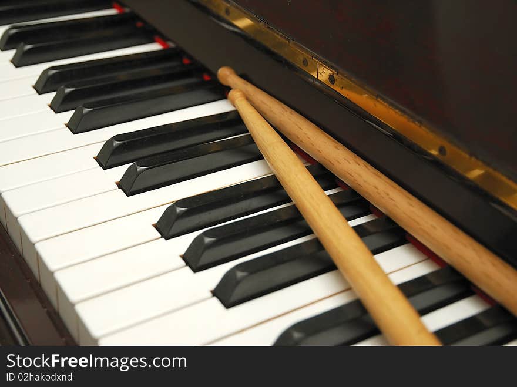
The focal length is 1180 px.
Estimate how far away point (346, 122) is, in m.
0.545
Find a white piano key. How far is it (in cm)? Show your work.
Position in the image: (245, 313)
Opposite edges: (81, 341), (424, 259)
Apparent span = sqrt((424 - 81)^2 + (341 - 259)^2) = 353 px
Real span ≈ 14.2 cm
Depth = focal length * real span / apparent span = 1180 * 14.2 / 353 = 47.5 cm
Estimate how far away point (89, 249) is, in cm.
50.7
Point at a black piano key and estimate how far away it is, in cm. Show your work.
Position in the image: (362, 323)
Opposite edges: (274, 344), (466, 281)
Apparent span = sqrt((466 - 274)^2 + (344 - 281)^2) = 202 px
Real span ≈ 8.1 cm
Depth = focal length * real span / apparent span = 1180 * 8.1 / 202 = 47.3 cm
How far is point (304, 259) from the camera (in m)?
0.497
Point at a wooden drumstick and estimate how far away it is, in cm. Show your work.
Position in the image: (337, 234)
Opposite edges: (231, 91), (416, 343)
Apparent span = sqrt((416 - 231)^2 + (343 - 91)^2) = 313 px
Real span ≈ 12.9 cm
Depth = focal length * real span / apparent span = 1180 * 12.9 / 313 = 48.6 cm
